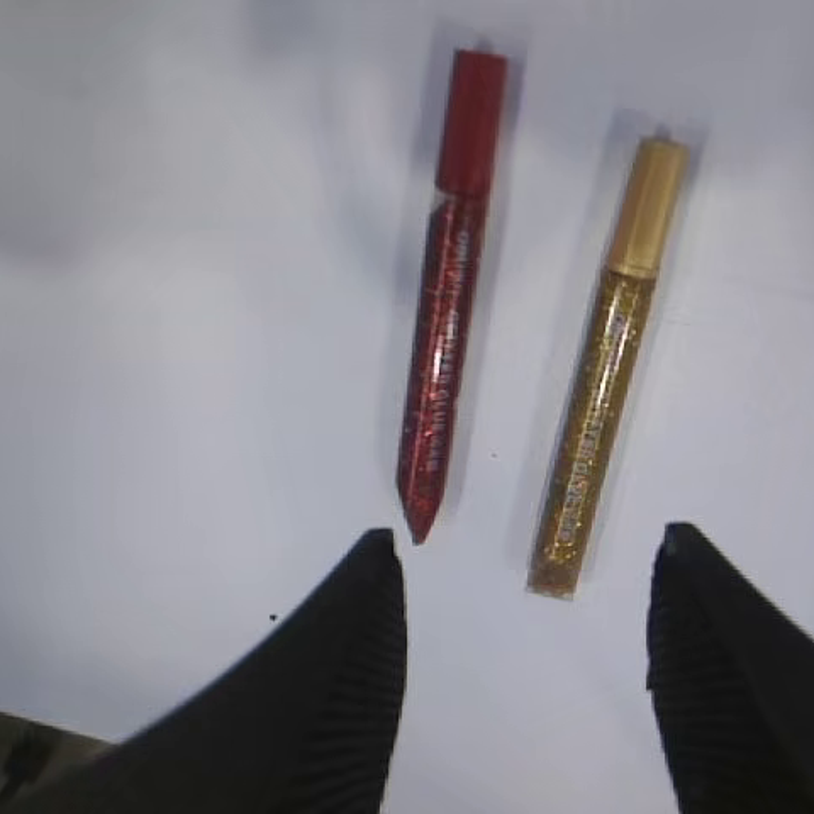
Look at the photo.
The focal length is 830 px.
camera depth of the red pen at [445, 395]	22 cm
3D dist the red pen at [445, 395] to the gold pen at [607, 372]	4 cm
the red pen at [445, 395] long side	13 cm
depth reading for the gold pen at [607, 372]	21 cm
